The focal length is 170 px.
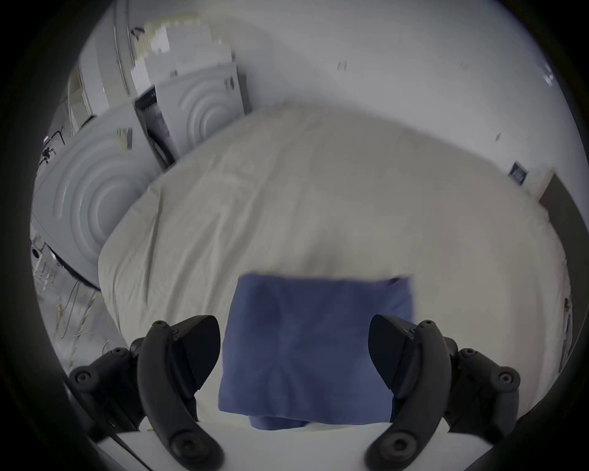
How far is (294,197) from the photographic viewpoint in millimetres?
334

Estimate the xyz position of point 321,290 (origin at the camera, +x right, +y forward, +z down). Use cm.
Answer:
(3.4, 22.0, 7.2)

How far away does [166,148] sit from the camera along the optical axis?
1.904 feet

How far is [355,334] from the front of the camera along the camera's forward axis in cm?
18.7

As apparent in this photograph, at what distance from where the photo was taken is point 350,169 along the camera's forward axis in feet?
1.251

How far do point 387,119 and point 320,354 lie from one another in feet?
3.478

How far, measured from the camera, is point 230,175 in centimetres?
40.0

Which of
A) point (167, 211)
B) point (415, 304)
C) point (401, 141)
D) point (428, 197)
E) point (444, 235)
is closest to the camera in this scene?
point (415, 304)

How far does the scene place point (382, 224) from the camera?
0.931 ft

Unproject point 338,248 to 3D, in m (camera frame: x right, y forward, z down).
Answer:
(0.067, 0.264, 0.019)

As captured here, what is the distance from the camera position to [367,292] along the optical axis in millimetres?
215

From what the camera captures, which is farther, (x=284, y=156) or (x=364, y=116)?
(x=364, y=116)

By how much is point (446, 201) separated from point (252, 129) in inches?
27.08

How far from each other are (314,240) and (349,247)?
2.26 inches

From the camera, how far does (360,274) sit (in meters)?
0.238

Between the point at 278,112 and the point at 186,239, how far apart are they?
0.775 m

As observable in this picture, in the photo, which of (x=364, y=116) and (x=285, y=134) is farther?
(x=364, y=116)

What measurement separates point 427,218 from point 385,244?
132 mm

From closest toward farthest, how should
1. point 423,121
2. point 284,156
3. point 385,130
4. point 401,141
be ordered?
1. point 284,156
2. point 401,141
3. point 385,130
4. point 423,121

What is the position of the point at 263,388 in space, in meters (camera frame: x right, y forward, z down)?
(-0.035, 0.142, 0.169)

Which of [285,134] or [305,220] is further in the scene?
[285,134]

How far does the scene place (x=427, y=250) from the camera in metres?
0.247

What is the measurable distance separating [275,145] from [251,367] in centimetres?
52.9
